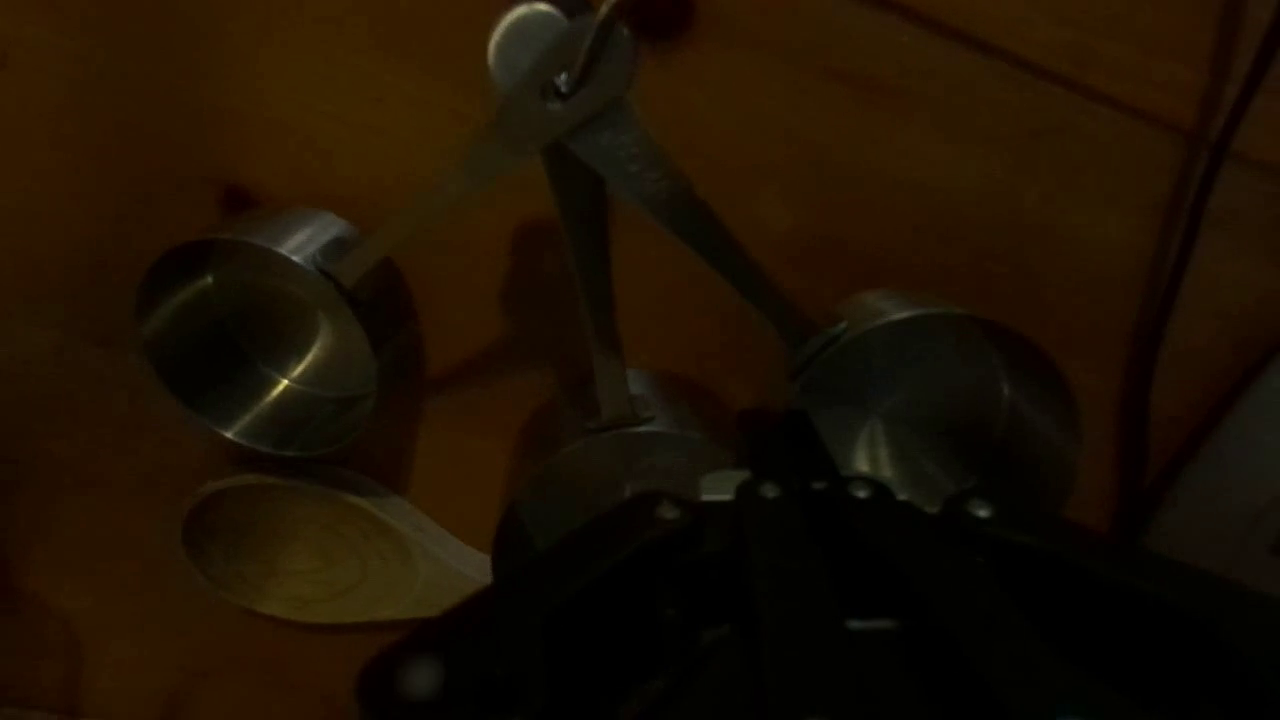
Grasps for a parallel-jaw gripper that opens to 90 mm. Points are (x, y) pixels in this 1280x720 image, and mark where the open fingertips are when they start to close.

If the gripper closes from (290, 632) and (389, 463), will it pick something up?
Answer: Yes

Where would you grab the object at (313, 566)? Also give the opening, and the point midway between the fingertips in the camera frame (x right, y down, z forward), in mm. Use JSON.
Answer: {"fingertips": [[281, 636], [393, 456]], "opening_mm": 84, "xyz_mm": [-101, 61, 241]}

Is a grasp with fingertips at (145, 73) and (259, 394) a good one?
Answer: No

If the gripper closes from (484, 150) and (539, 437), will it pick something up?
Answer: No

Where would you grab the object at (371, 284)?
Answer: [[156, 203], [422, 408]]

